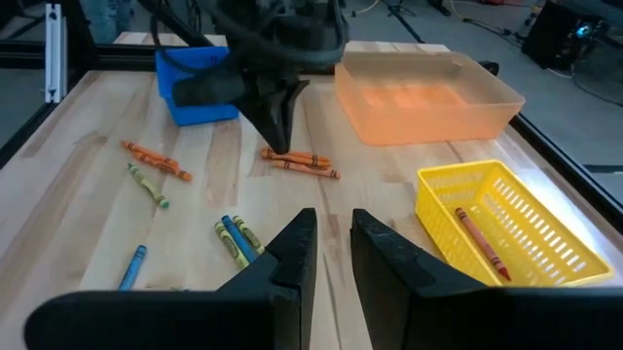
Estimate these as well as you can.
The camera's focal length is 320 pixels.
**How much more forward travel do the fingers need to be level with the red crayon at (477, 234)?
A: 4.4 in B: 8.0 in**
B: 8.0 in

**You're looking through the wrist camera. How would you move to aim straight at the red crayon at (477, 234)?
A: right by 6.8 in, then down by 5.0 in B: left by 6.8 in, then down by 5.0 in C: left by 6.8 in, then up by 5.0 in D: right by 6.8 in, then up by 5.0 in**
A: right by 6.8 in, then down by 5.0 in

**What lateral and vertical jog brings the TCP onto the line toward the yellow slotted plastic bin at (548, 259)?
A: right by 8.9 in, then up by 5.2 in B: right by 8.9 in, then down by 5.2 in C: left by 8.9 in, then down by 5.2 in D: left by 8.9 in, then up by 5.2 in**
B: right by 8.9 in, then down by 5.2 in

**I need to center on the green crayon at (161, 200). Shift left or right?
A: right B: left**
B: left

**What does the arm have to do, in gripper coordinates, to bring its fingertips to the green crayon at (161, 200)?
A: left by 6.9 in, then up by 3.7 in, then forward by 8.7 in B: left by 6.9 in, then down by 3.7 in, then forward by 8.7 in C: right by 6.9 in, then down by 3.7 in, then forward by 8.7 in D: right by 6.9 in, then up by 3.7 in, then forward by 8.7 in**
B: left by 6.9 in, then down by 3.7 in, then forward by 8.7 in

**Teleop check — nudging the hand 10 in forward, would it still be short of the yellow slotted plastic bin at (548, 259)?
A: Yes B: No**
B: No

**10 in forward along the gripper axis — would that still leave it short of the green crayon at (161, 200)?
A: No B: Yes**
A: No

